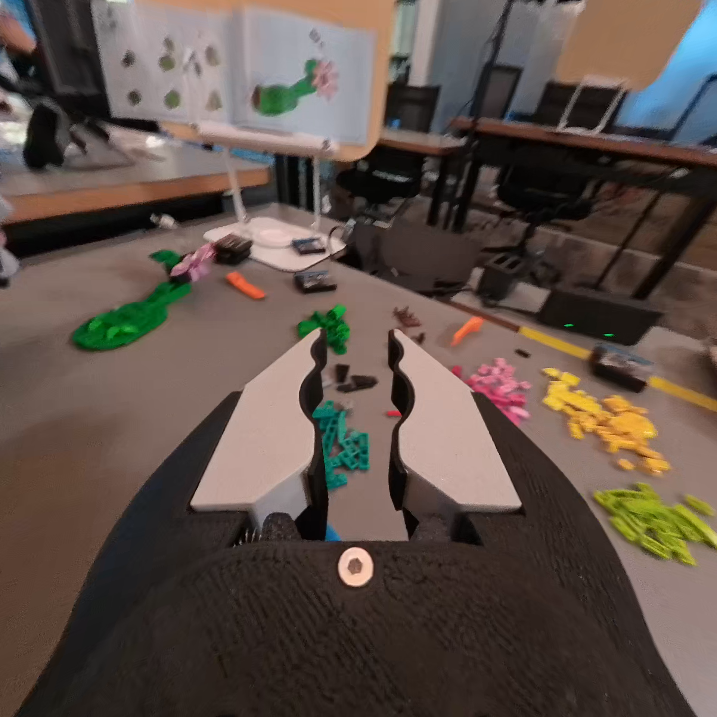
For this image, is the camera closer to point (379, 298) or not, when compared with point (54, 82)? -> yes
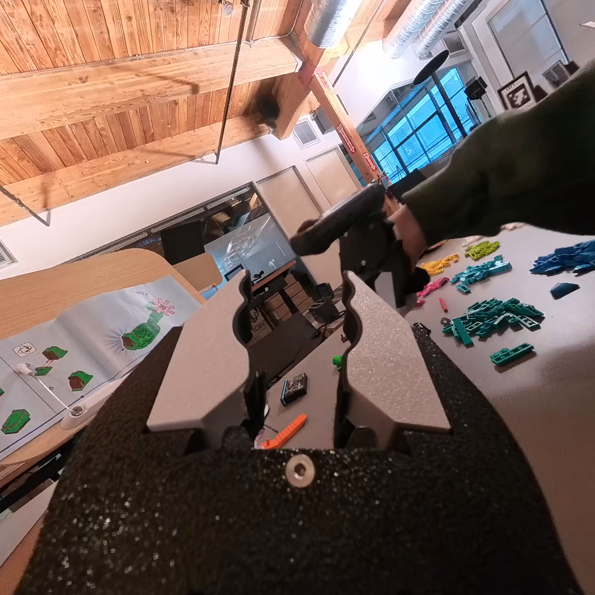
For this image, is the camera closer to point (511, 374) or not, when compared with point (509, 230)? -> yes
